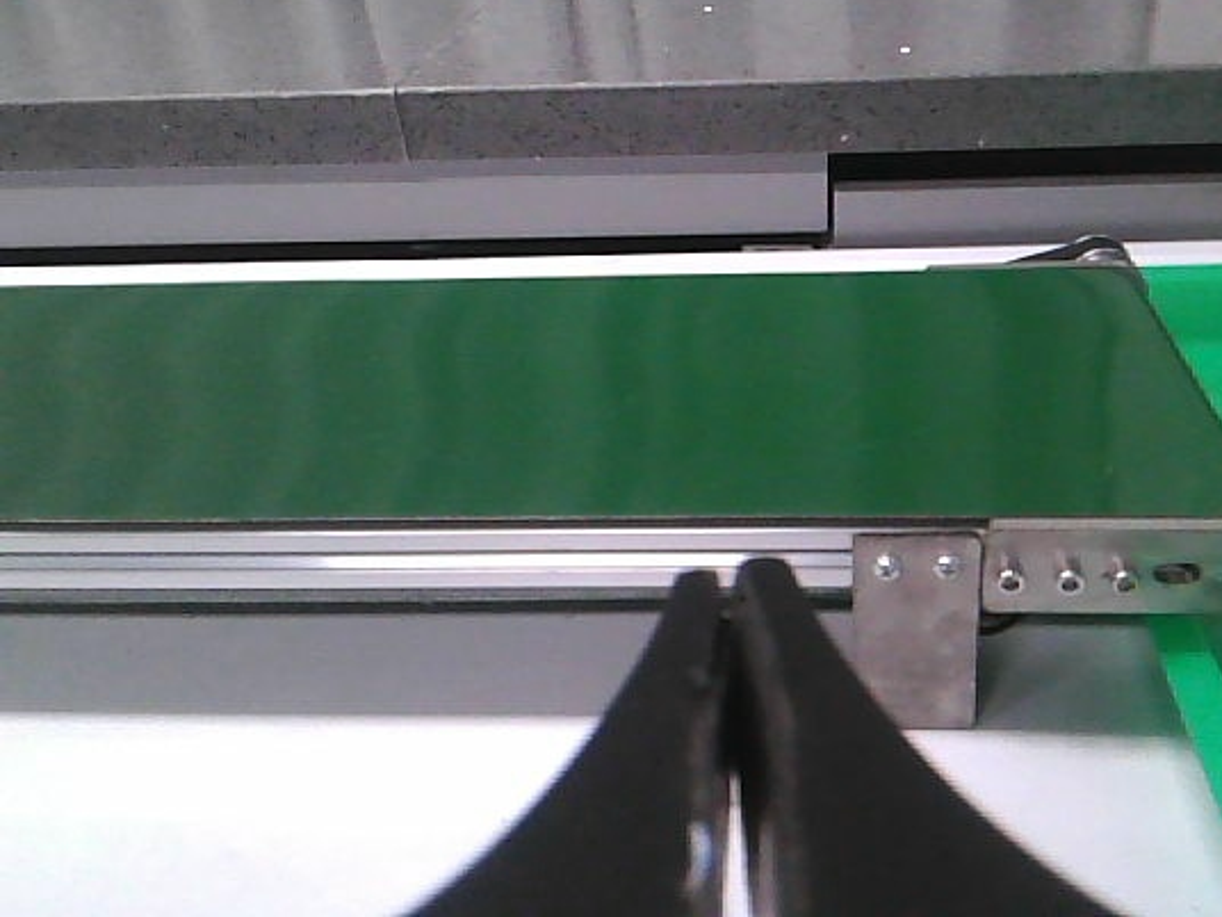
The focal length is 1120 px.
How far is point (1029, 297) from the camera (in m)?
0.397
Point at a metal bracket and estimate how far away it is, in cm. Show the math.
Location: (915, 580)
Edge pixels: (853, 629), (976, 629)
Span in the image = 976 - 853 = 123 px
Physical span: about 3.3 cm
Depth = focal length * physical span / span in the image = 1120 * 3.3 / 123 = 30.0 cm
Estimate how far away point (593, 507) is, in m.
0.304
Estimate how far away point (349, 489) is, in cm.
31.8
